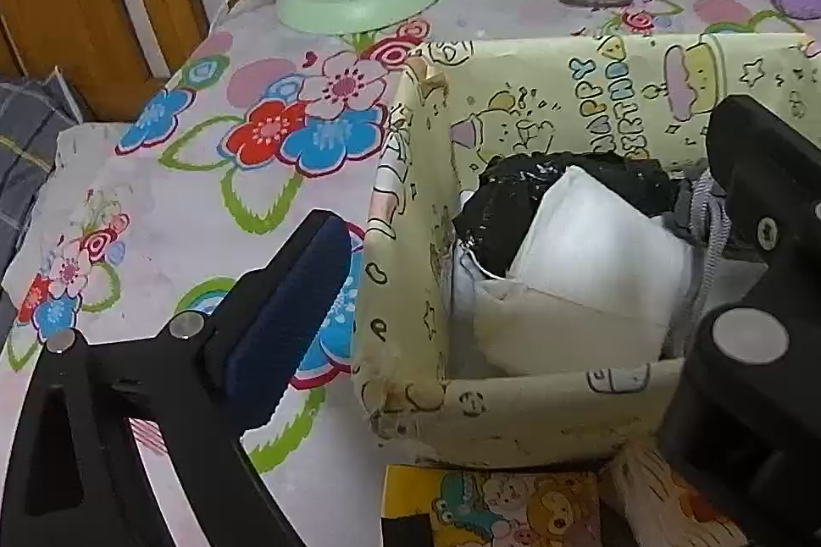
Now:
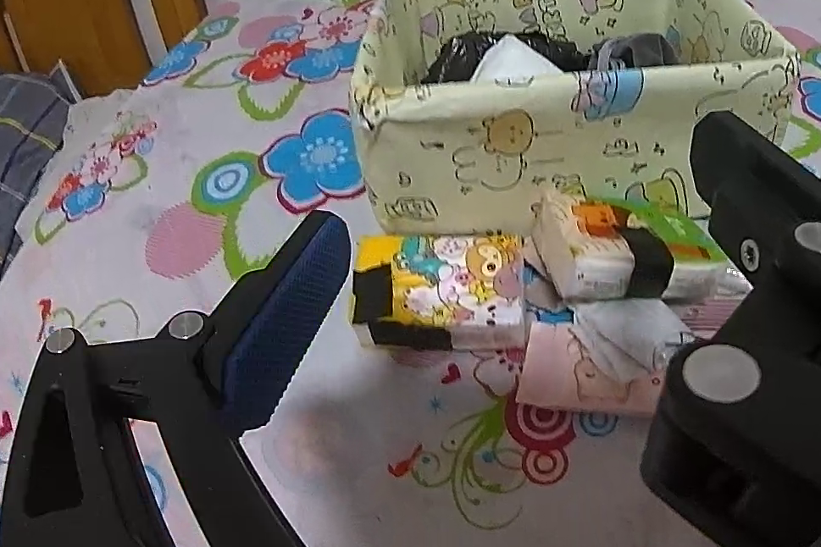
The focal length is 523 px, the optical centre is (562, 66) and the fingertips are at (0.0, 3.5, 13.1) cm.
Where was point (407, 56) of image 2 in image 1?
[434, 193]
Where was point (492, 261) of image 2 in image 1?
[561, 515]
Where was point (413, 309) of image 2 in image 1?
out of view
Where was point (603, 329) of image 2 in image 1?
out of view
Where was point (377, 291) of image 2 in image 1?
[414, 543]
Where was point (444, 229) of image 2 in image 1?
[496, 461]
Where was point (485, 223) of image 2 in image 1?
[549, 454]
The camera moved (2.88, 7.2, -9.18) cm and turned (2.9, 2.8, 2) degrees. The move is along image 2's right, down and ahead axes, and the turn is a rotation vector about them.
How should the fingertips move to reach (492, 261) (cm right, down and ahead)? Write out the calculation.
Match in image 1: (561, 515)
Lens distortion: too large to triangulate
Depth: about 20.9 cm
Right of the camera: about -3.0 cm
Down from the camera: about 8.2 cm
Offset = (right, down, depth) - fingertips = (-3.0, 8.2, 20.9) - (0.0, 3.5, 13.1) = (-3.0, 4.7, 7.8) cm
Between the fingers? no
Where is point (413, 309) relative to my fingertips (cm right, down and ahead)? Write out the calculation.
Match in image 1: out of view, so can't triangulate
Depth: about 18.5 cm
Right of the camera: about -5.9 cm
Down from the camera: about 9.6 cm
Offset = (right, down, depth) - fingertips = (-5.9, 9.6, 18.5) - (0.0, 3.5, 13.1) = (-5.9, 6.1, 5.4) cm
Between the fingers? no
